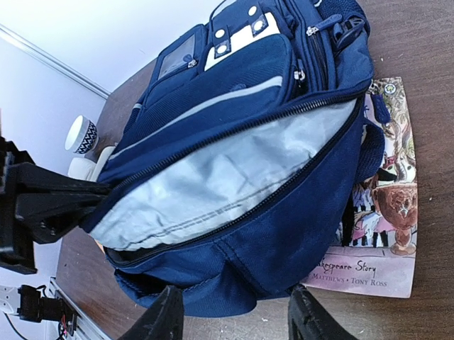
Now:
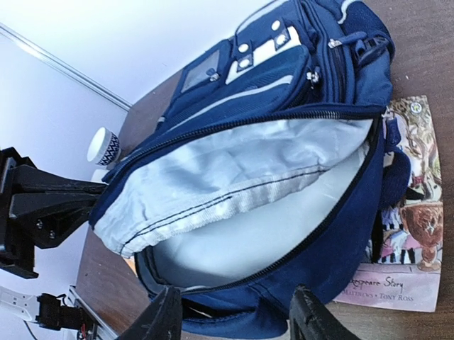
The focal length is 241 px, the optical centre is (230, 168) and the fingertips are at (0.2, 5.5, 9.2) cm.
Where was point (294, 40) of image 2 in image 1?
[272, 26]
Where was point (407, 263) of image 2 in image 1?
[380, 246]
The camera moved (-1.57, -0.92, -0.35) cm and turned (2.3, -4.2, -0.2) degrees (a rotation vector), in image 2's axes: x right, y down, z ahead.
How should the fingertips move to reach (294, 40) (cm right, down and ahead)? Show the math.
Same point in image 1: (272, 26)
Lens distortion: too large to triangulate
Depth by eye ≈ 23.4 cm
Right of the camera ≈ 7.1 cm
Down from the camera ≈ -14.2 cm
Offset = (right, down, depth) − fingertips = (7.1, -14.2, 23.4) − (0.2, 5.5, 9.2) = (6.9, -19.7, 14.2) cm
Between the fingers? no
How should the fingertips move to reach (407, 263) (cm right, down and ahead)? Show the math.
Same point in image 1: (380, 246)
Lens distortion: too large to triangulate
Depth by eye ≈ 14.1 cm
Right of the camera ≈ 13.7 cm
Down from the camera ≈ 7.4 cm
Offset = (right, down, depth) − fingertips = (13.7, 7.4, 14.1) − (0.2, 5.5, 9.2) = (13.5, 1.9, 4.9) cm
Between the fingers? no
